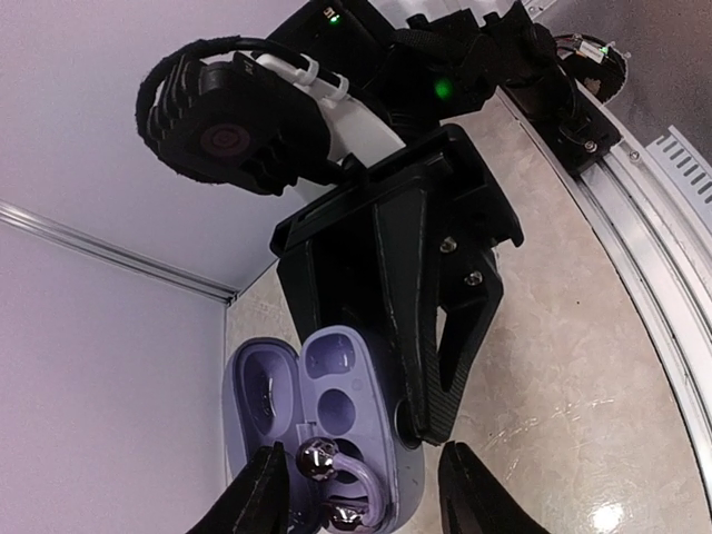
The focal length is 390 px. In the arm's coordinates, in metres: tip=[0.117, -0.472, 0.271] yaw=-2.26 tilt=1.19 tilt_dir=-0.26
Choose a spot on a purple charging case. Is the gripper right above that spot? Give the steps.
Purple charging case: at (339, 392)
Where the gripper would land: (365, 462)
Error right in the image ≈ -0.007 m
Error up in the image ≈ 0.021 m
Image right, in the arm's axes = (cos(yaw), sin(yaw)) = (cos(-2.26), sin(-2.26)) = (-0.636, -0.772)
Image up, in the arm's axes = (-sin(yaw), cos(yaw)) = (0.772, -0.636)
Move = error right × image right + error up × image up = -0.007 × (-0.636, -0.772) + 0.021 × (0.772, -0.636) = (0.021, -0.008) m
Goal = tip + move = (0.117, -0.472) + (0.021, -0.008) = (0.138, -0.480) m
Length of the move = √(0.021² + (-0.008)²) = 0.022 m
Lined up (within 0.02 m)? 0.022 ≥ 0.02, so no
